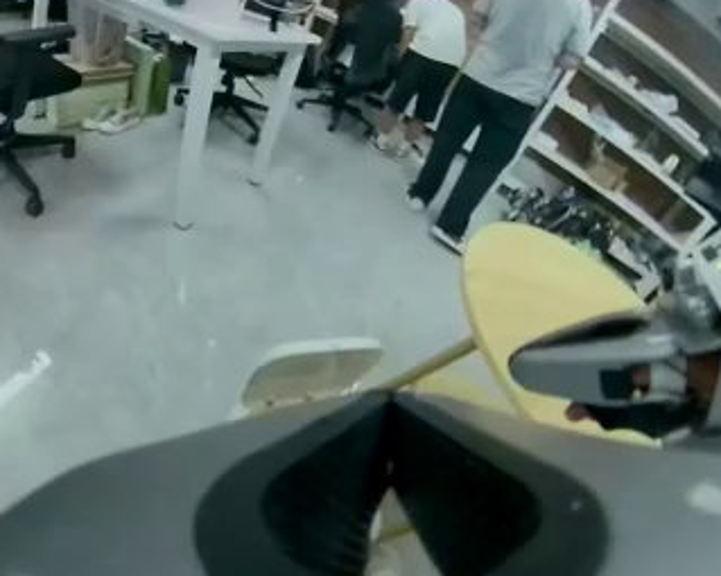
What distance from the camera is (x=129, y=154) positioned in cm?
137.8

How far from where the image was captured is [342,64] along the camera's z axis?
2.125 meters

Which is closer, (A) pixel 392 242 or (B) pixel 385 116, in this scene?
(A) pixel 392 242

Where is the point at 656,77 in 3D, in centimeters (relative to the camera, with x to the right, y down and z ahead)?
(289.8, -192.4, 221.0)

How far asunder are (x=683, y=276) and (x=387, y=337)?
1.181 m

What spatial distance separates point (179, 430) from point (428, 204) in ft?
5.971

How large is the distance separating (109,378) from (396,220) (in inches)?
61.20

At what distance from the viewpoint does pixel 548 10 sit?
108.2cm

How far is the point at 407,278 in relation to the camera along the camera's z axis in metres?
1.609

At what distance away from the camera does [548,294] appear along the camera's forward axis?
0.536 meters

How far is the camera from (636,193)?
2.797m

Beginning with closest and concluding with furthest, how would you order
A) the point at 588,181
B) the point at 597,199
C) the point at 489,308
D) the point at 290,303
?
the point at 489,308, the point at 290,303, the point at 588,181, the point at 597,199

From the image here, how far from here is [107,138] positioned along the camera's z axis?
1369mm

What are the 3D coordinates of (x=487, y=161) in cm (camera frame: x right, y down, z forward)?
(65.8, -64.5, 160.5)

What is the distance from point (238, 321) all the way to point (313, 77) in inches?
106.10

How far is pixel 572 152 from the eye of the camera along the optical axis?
9.309 ft

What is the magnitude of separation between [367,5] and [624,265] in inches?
133.61

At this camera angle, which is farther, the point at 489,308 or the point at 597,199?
the point at 597,199

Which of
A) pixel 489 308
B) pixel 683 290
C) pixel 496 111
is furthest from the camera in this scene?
pixel 496 111

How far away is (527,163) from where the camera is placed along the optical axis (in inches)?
121.82

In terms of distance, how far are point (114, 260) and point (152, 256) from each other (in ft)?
0.436

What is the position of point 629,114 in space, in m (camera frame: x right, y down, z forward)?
(2.645, -1.606, 2.473)

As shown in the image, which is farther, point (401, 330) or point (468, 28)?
point (468, 28)
